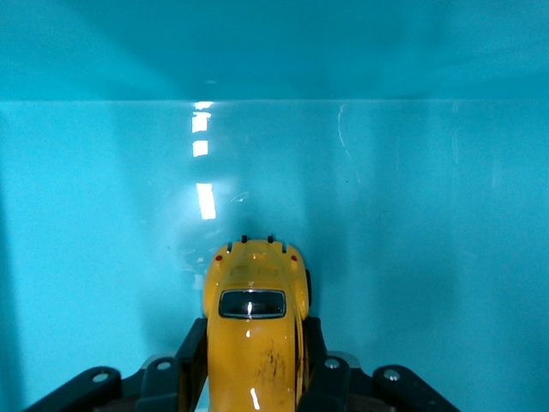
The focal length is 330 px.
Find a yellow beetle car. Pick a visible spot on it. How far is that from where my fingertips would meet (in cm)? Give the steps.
Where the fingertips would meet: pixel (256, 335), depth: about 16.4 cm
Yellow beetle car: pixel (258, 282), depth: about 13.3 cm
Forward = object depth - fingertip depth = 13.3 - 16.4 = -3.1 cm
Right of the fingertips: about 0.3 cm
Down from the fingertips: about -3.3 cm
Straight-line distance = sqrt(forward^2 + right^2 + down^2) = sqrt((-3.1)^2 + 0.3^2 + (-3.3)^2) = 4.5 cm
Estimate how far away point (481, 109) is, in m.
0.16
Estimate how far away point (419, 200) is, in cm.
16.3
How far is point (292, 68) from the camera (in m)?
0.12
